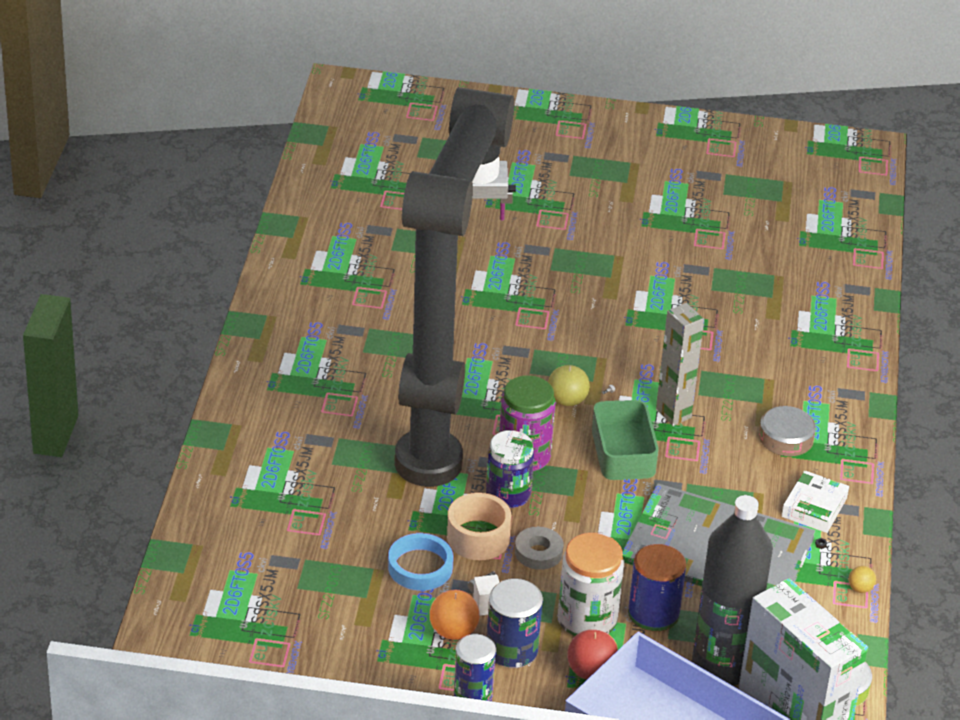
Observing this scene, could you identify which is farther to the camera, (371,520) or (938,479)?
(938,479)

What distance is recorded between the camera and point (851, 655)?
3.52m

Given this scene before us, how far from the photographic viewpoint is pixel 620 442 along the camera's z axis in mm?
4104

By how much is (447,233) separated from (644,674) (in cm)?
67.6

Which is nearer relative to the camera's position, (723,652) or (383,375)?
(723,652)

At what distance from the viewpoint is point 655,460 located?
4033 millimetres

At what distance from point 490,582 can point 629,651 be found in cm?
23.5

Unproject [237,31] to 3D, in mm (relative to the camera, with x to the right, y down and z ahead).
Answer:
(-540, -731, 5935)

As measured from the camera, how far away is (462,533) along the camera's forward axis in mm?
3874

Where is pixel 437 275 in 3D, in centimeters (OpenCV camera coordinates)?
(-6.0, -11.9, 375.7)

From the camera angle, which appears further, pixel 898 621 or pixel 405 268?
pixel 898 621

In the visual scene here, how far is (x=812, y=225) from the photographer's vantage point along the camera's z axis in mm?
4553

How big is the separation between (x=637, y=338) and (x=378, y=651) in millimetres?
811

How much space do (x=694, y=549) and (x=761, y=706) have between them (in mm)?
364

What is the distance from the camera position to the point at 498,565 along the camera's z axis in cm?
389.2

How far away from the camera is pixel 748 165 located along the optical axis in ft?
15.34

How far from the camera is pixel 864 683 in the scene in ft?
12.13
